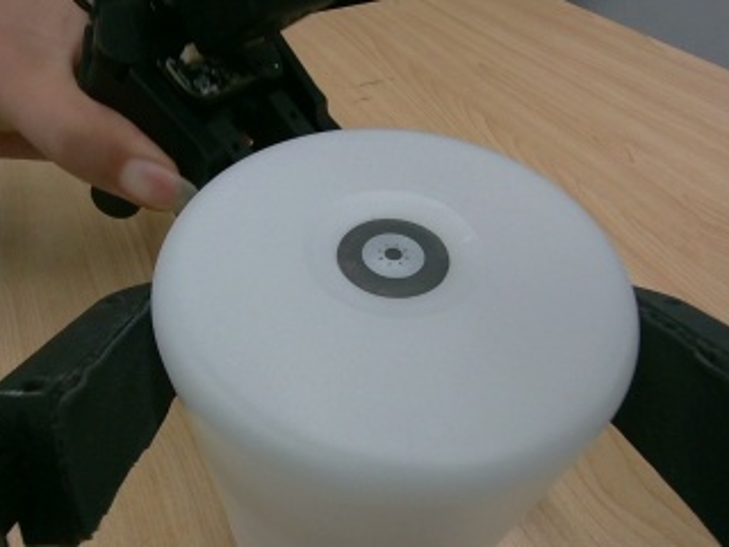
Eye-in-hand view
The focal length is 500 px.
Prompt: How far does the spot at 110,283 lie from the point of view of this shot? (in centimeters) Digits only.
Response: 23.3

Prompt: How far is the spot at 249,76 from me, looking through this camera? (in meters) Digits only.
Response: 0.161

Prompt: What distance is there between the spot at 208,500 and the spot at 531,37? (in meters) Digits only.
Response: 0.459

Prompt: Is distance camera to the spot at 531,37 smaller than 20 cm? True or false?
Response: False

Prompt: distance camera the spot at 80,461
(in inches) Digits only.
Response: 2.4

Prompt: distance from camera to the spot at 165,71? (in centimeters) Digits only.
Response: 14.1

